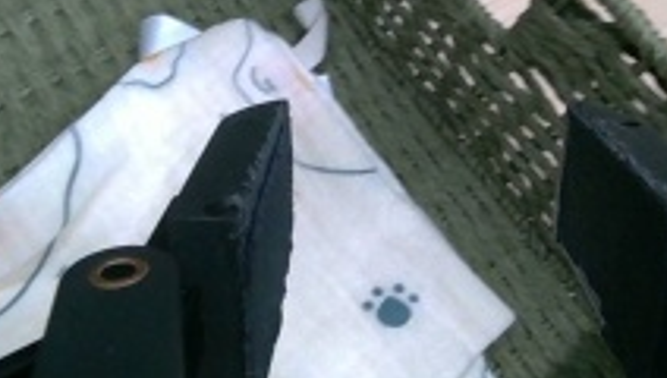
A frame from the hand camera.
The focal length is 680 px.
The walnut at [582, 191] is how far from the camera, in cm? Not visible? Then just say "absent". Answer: absent
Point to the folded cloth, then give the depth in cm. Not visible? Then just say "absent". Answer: [363, 357], 22.2 centimetres
